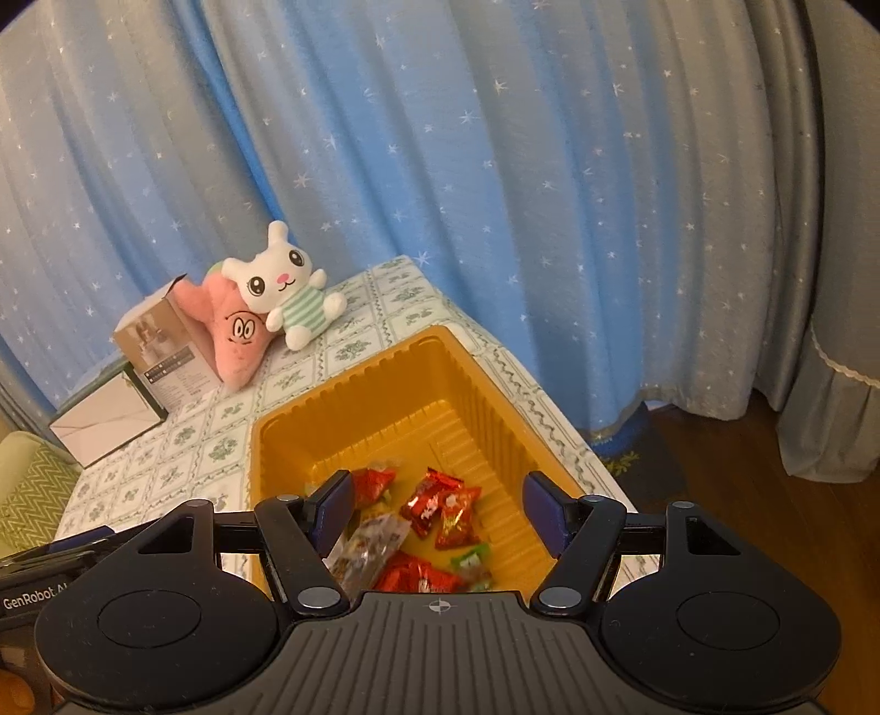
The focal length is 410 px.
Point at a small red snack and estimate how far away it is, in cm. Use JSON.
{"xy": [371, 482], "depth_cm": 33.0}
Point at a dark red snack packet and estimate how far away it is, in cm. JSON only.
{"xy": [456, 505], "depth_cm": 29.3}
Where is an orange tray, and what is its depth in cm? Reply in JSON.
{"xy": [419, 406], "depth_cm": 41.6}
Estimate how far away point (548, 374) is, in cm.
105.8
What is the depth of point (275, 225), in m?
0.592
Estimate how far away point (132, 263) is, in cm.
80.8
